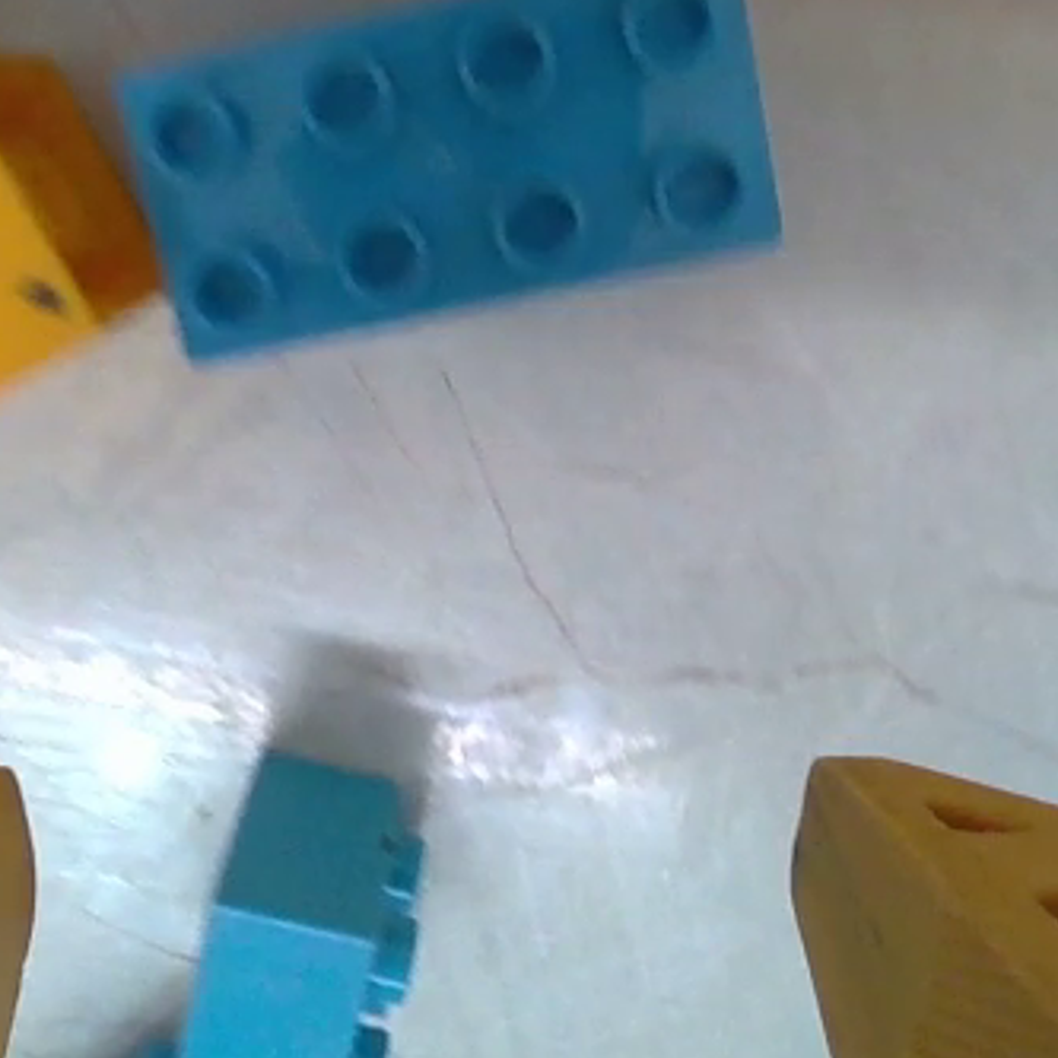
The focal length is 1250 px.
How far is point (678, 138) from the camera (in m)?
0.124
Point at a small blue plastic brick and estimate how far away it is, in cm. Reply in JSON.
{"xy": [541, 135], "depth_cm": 12.5}
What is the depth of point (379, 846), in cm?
15.0
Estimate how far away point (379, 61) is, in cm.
12.4
